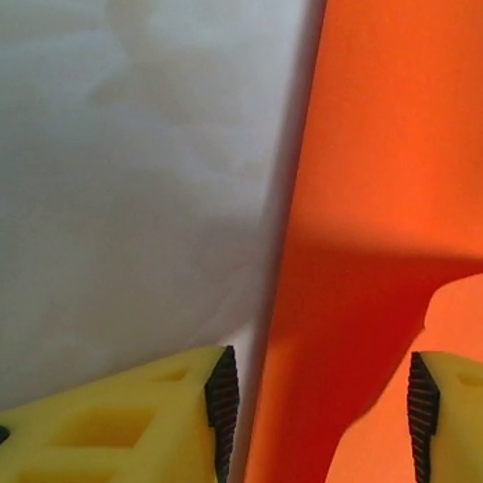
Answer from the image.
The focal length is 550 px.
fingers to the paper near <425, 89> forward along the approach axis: 5.2 cm
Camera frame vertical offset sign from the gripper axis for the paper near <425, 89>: up
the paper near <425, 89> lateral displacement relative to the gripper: 2.3 cm to the right
